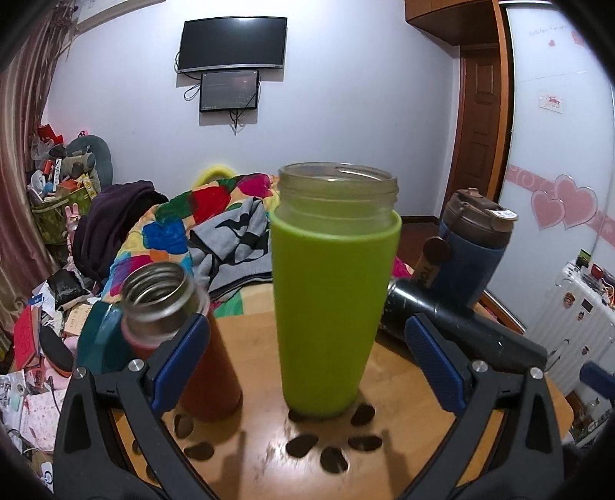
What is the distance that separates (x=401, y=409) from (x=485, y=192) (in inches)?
89.17

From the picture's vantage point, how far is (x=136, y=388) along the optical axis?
5.1cm

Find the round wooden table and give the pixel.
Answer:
(253, 457)

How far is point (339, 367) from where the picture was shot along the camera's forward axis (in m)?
0.124

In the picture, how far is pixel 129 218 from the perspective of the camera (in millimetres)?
656

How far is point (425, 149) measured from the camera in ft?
6.449

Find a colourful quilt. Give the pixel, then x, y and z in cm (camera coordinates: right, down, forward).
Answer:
(210, 201), at (-31.9, -15.4, 71.8)

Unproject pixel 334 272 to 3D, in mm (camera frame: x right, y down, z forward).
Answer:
(10, 9, 91)

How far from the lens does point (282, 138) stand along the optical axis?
1620 mm

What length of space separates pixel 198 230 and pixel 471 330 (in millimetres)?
623

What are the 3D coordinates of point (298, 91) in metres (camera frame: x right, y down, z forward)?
(-0.069, -1.154, 1.460)

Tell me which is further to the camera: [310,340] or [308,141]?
[308,141]

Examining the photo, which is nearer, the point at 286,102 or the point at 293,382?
the point at 293,382

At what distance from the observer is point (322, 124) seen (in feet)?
5.373

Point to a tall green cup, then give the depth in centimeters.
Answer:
(330, 292), 9.6 centimeters

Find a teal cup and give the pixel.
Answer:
(94,339)

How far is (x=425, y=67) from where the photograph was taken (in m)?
1.527

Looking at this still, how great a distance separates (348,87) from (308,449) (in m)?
2.012

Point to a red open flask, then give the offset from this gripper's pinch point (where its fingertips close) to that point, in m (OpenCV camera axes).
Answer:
[216,379], offset (-0.060, 0.053, 0.002)

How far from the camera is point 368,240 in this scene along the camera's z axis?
86mm

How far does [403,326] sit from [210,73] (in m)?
1.758

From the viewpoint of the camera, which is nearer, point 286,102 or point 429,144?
point 286,102
